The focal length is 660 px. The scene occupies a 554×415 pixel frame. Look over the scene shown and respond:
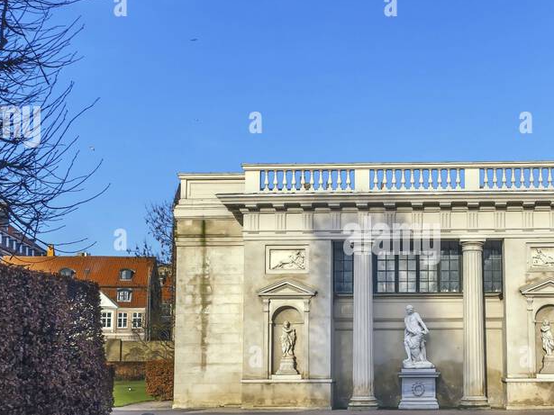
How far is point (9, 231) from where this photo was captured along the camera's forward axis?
813 cm

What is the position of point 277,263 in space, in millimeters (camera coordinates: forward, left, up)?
(25086, -75, -2121)

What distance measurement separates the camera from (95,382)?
12.3 metres

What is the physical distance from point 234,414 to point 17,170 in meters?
16.4

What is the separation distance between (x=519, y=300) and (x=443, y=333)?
3.38 metres

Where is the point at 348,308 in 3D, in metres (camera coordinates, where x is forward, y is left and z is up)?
(25.44, -2.77, -3.93)

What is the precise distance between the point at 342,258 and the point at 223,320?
5.31 m

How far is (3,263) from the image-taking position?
11016 mm

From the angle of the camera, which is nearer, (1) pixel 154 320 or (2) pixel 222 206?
(2) pixel 222 206

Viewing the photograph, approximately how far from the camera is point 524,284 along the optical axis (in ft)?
74.7

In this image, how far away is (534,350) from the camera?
22244 mm

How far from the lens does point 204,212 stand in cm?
2750

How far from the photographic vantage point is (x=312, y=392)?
927 inches

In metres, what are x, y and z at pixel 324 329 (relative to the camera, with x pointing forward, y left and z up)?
(24.11, -1.76, -4.52)

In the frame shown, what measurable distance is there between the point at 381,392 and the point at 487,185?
8931mm

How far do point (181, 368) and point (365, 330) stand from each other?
760cm

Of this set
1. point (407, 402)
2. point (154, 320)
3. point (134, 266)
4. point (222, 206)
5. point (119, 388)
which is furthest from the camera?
point (134, 266)

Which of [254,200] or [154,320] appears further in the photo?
[154,320]

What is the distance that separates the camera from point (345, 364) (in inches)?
980

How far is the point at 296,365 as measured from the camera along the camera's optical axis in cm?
2406

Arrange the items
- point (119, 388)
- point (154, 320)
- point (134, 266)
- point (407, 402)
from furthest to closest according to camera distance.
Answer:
point (134, 266) → point (154, 320) → point (119, 388) → point (407, 402)

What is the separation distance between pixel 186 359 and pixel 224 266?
3.96 metres

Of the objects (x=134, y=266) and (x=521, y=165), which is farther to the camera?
(x=134, y=266)
